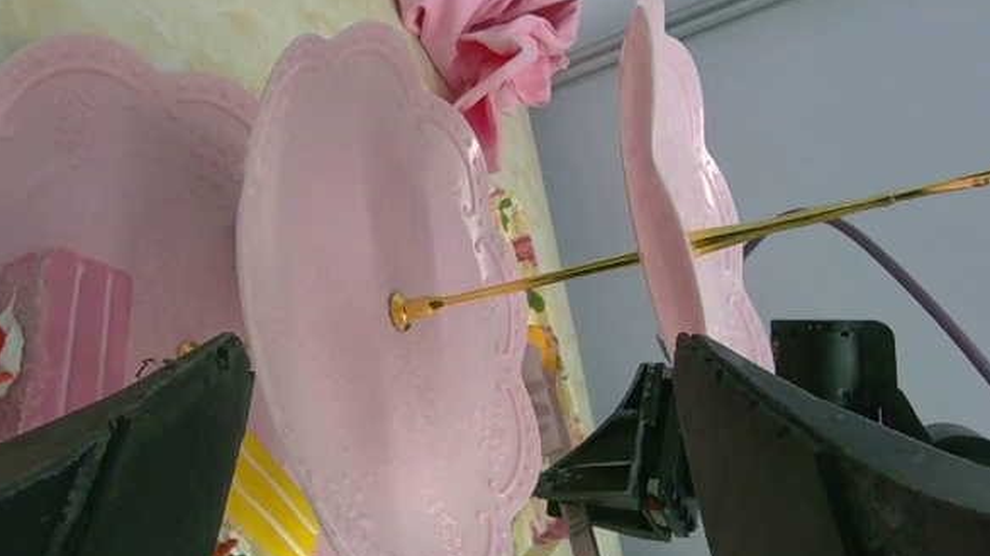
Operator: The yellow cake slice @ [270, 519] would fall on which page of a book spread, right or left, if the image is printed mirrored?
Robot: Right
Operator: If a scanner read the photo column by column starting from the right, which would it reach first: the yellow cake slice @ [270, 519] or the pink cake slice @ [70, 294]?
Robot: The yellow cake slice
